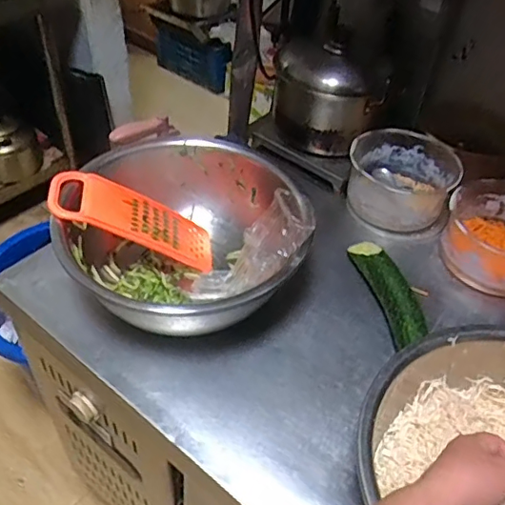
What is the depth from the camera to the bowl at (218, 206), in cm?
73.6
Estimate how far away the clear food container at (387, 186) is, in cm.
89.3
